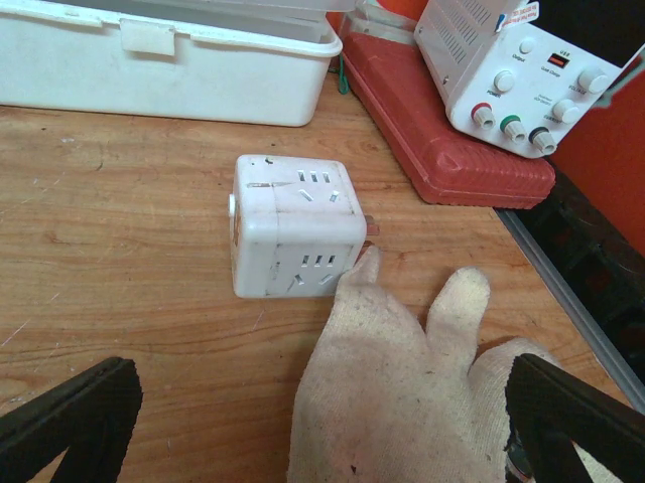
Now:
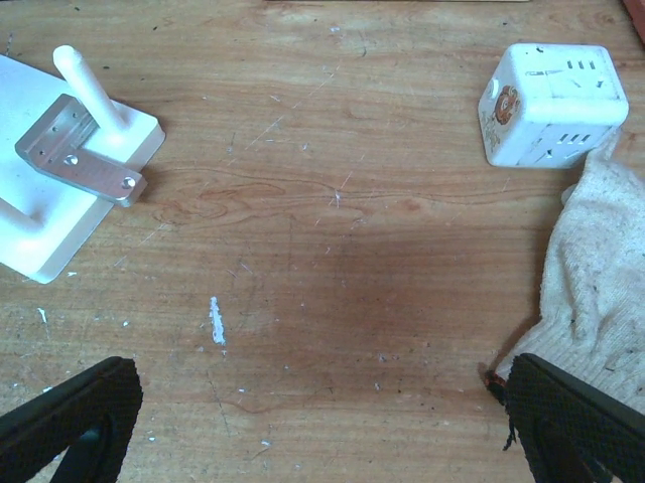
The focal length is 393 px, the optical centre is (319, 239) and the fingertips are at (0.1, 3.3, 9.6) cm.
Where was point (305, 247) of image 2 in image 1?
out of view
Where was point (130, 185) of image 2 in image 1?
out of view
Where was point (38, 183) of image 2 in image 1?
out of view
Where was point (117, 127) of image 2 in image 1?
out of view
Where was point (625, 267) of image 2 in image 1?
[398, 422]
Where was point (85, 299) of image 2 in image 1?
out of view
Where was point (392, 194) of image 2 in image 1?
[88, 349]
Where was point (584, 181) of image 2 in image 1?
[335, 313]
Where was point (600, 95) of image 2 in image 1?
[332, 209]
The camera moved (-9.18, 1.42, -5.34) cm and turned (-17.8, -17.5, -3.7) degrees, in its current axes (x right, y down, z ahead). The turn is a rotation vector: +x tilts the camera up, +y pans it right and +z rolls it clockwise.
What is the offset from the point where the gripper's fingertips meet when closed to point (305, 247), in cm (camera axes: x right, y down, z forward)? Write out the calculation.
Match in image 1: out of view, so can't triangulate
Estimated depth ≈ 23.4 cm
Right of the camera = (x - centre x) · depth / focal length = (305 - 319) · 23.4 / 393 = -0.8 cm
Down from the camera = (y - centre y) · depth / focal length = (247 - 239) · 23.4 / 393 = 0.5 cm
Offset = (right, down, depth) - fingertips = (-0.8, 0.5, 23.4) - (0.1, 3.3, 9.6) = (-0.9, -2.8, 13.8) cm
Would closing now pinch that exact spot? no
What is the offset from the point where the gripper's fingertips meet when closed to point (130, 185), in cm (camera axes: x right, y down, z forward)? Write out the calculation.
Match in image 1: out of view, so can't triangulate
Estimated depth ≈ 22.8 cm
Right of the camera ≈ -11.1 cm
Down from the camera ≈ -3.2 cm
Offset = (right, down, depth) - fingertips = (-11.1, -3.2, 22.8) - (0.1, 3.3, 9.6) = (-11.2, -6.5, 13.2) cm
Would closing now pinch that exact spot? no
